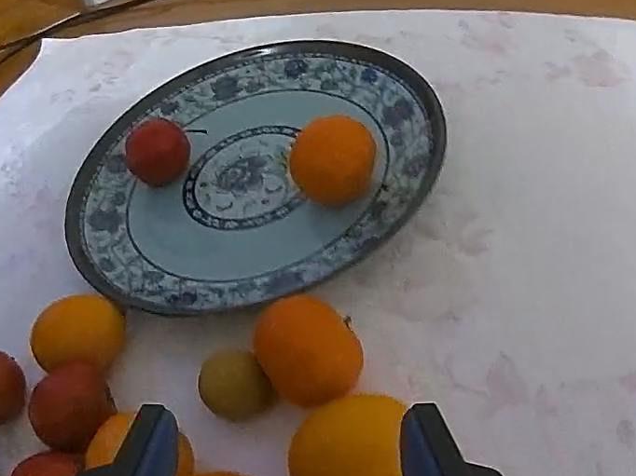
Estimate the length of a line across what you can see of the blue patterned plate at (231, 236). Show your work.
Real span ≈ 17.3 cm
Opposite edges: (66, 240), (442, 112)
Span in pixels = √((442 - 66)² + (240 - 112)²) = 397 px
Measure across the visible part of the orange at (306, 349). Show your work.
Real span ≈ 2.9 cm
Opposite edges: (266, 375), (347, 325)
Span in pixels = √((347 - 266)² + (375 - 325)²) = 95 px
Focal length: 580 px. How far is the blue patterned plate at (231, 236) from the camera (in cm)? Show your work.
Distance = focal length × real span / span in pixels = 580 × 17.3 / 397 = 25.3 cm
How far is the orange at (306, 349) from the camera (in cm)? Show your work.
Distance = focal length × real span / span in pixels = 580 × 2.9 / 95 = 17.7 cm
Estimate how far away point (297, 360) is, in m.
0.17
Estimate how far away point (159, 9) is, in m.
0.46
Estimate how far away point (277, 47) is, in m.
0.30
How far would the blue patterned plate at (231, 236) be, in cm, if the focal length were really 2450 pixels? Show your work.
Distance = focal length × real span / span in pixels = 2450 × 17.3 / 397 = 106.8 cm
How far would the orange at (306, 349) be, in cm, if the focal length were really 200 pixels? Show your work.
Distance = focal length × real span / span in pixels = 200 × 2.9 / 95 = 6.1 cm
